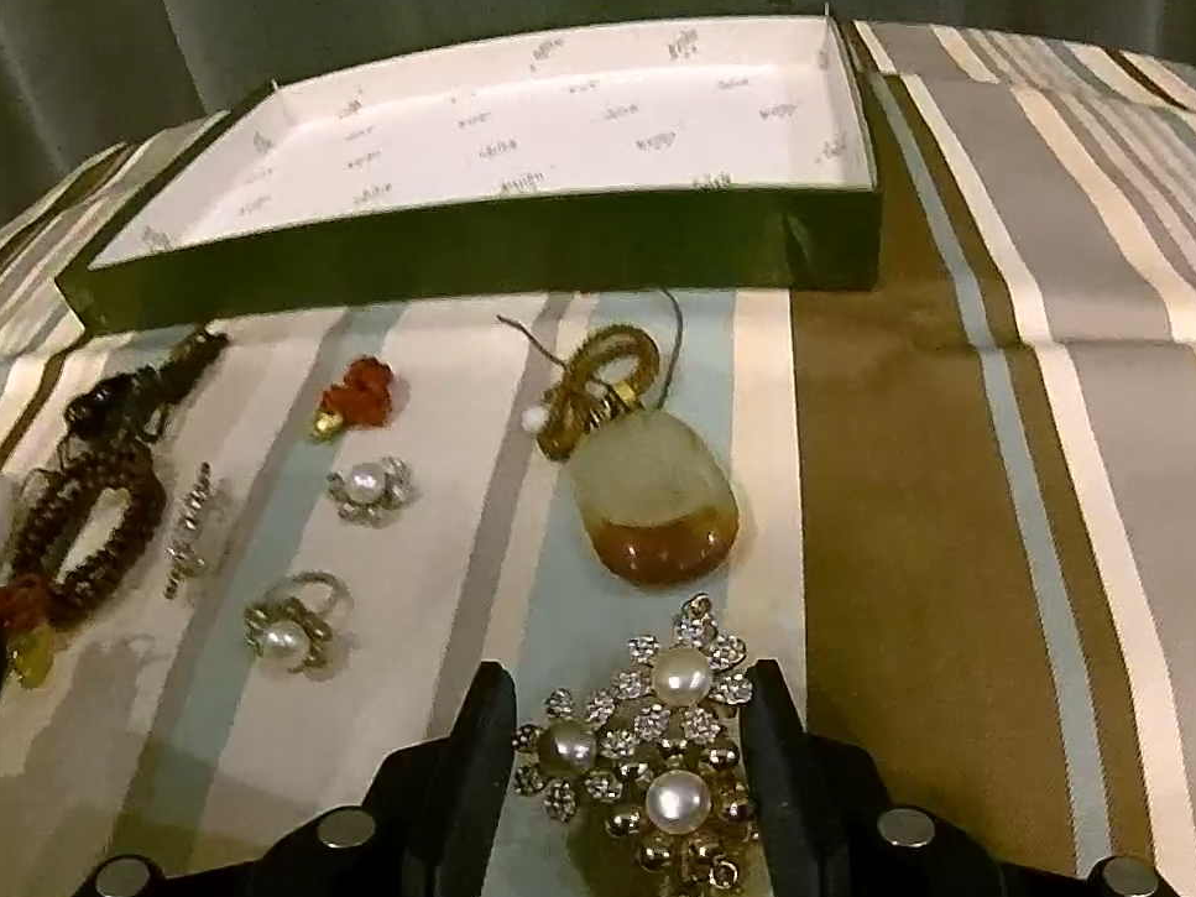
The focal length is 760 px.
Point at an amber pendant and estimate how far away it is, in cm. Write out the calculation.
Pixel: (653, 494)
Edge pixels: (585, 528), (723, 470)
Apparent span = √((723 − 585)² + (528 − 470)²) = 150 px
Actual span ≈ 3.2 cm
Depth = focal length × actual span ÷ apparent span = 760 × 3.2 ÷ 150 = 16.2 cm
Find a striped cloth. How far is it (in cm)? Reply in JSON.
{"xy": [1189, 510], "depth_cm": 14.9}
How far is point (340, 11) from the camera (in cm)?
64.3
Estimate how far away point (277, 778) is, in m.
0.140
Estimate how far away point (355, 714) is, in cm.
14.9
